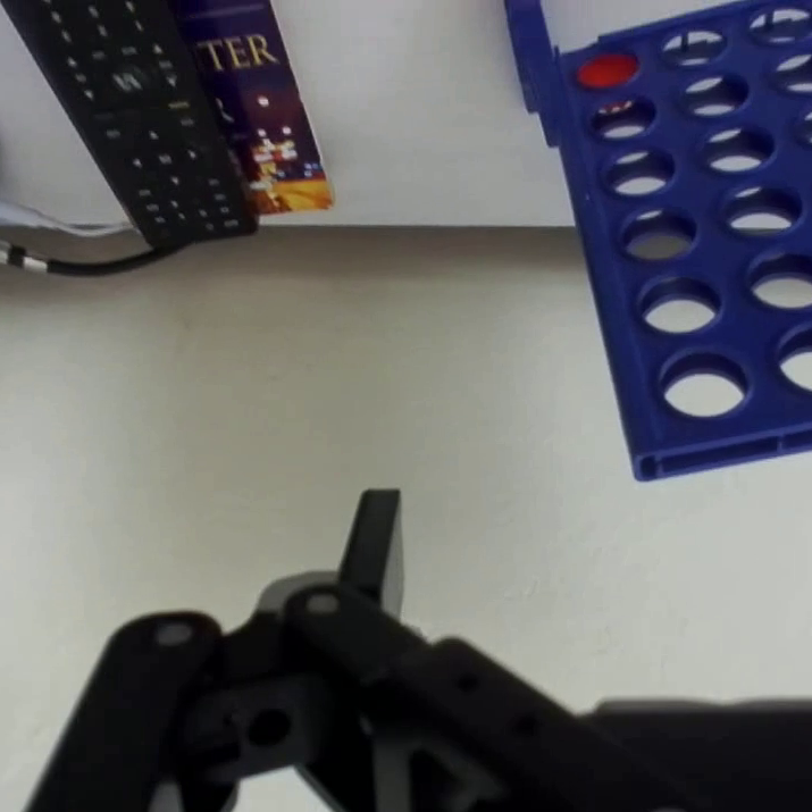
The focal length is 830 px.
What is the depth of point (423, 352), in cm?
47.3
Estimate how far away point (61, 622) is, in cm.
39.1
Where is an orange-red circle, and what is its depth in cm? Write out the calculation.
Location: (608, 70)
Edges: (577, 74), (638, 67)
Span in the image = √((638 - 577)² + (74 - 67)²) = 61 px
Real span ≈ 2.4 cm
Distance from the camera = focal length · real span / span in the image = 830 · 2.4 / 61 = 32.7 cm
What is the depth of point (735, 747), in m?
0.089
